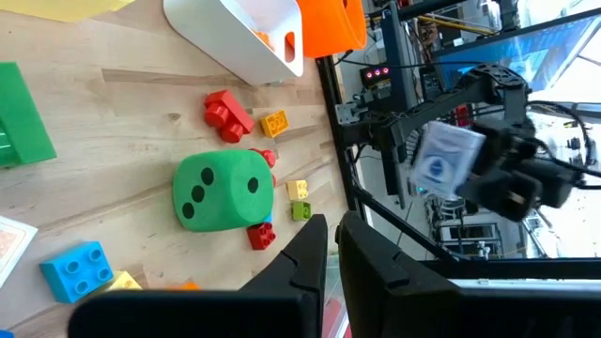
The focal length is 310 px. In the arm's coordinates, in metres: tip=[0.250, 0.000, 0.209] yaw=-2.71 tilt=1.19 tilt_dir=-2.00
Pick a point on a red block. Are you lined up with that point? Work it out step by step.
Red block: at (226, 116)
Going straight down, the gripper lands at: (35, 245)
Gap right in the picture ≈ 0.152 m
Gap up in the picture ≈ 0.163 m
Picture right, in the arm's axes = (cos(yaw), sin(yaw)) = (cos(-2.71), sin(-2.71)) = (-0.908, -0.418)
Picture up, in the arm's axes = (-sin(yaw), cos(yaw)) = (0.418, -0.908)
Move = gap right × picture right + gap up × picture up = 0.152 × (-0.908, -0.418) + 0.163 × (0.418, -0.908) = (-0.070, -0.212) m
New position = tip + move = (0.250, 0.000) + (-0.070, -0.212) = (0.180, -0.212) m
Length of the move = √((-0.070)² + (-0.212)²) = 0.223 m
Lined up (within 0.02 m)? 0.223 ≥ 0.02, so no
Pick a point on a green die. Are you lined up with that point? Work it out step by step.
Green die: at (222, 181)
Going straight down, the gripper lands at: (35, 245)
Gap right in the picture ≈ 0.105 m
Gap up in the picture ≈ 0.062 m
Picture right, in the arm's axes = (cos(yaw), sin(yaw)) = (cos(-2.71), sin(-2.71)) = (-0.908, -0.418)
Picture up, in the arm's axes = (-sin(yaw), cos(yaw)) = (0.418, -0.908)
Move = gap right × picture right + gap up × picture up = 0.105 × (-0.908, -0.418) + 0.062 × (0.418, -0.908) = (-0.069, -0.100) m
New position = tip + move = (0.250, 0.000) + (-0.069, -0.100) = (0.181, -0.100) m
Length of the move = √((-0.069)² + (-0.100)²) = 0.121 m
Lined up (within 0.02 m)? 0.121 ≥ 0.02, so no
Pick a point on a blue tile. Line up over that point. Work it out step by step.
Blue tile: at (76, 271)
Going straight down, the gripper lands at: (35, 245)
Gap right in the picture ≈ 0.020 m
Gap up in the picture ≈ -0.018 m
Picture right, in the arm's axes = (cos(yaw), sin(yaw)) = (cos(-2.71), sin(-2.71)) = (-0.908, -0.418)
Picture up, in the arm's axes = (-sin(yaw), cos(yaw)) = (0.418, -0.908)
Move = gap right × picture right + gap up × picture up = 0.020 × (-0.908, -0.418) + (-0.018) × (0.418, -0.908) = (-0.026, 0.008) m
New position = tip + move = (0.250, 0.000) + (-0.026, 0.008) = (0.224, 0.008) m
Length of the move = √((-0.026)² + 0.008²) = 0.027 m
Lined up before moving (within 0.02 m)? 0.027 ≥ 0.02, so no
